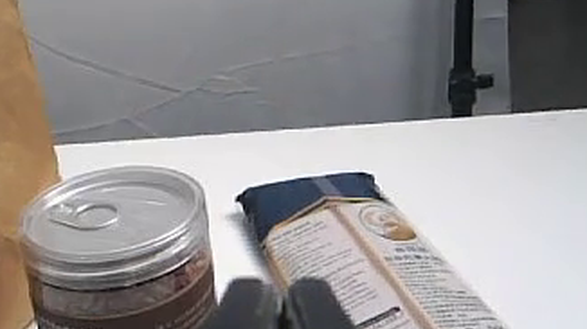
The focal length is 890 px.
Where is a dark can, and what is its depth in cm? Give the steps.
Position in the image: (119, 299)
Endpoints: (37, 321), (213, 289)
Size in the image = √((213 - 37)² + (321 - 289)²) = 179 px
Actual size ≈ 7.2 cm
Depth = focal length × actual size / size in the image = 890 × 7.2 / 179 = 35.8 cm
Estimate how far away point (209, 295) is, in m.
0.373
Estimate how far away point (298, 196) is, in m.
0.587
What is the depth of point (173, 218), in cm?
35.9
